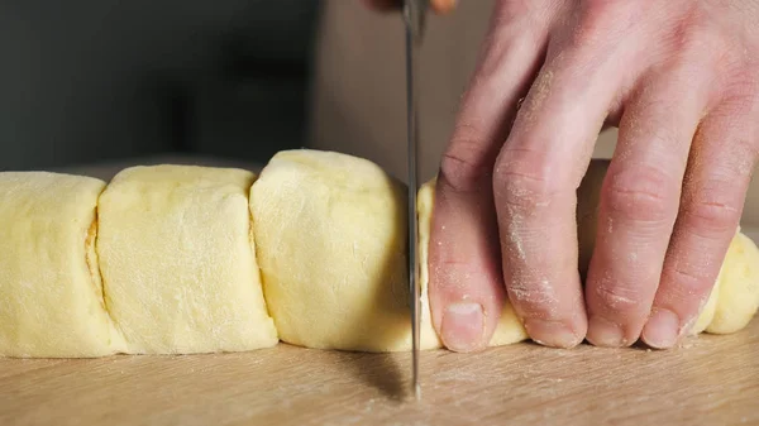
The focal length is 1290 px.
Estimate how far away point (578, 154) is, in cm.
34.0
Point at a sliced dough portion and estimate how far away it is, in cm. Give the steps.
Location: (334, 252)
Opposite edges: (296, 151), (372, 350)
Apparent size = sqrt((372 - 296)^2 + (350 - 151)^2) = 213 px
Physical size ≈ 6.2 cm
Distance = focal length * physical size / apparent size = 1290 * 6.2 / 213 = 37.5 cm
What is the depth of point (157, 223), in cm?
37.4
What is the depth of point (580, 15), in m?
0.355
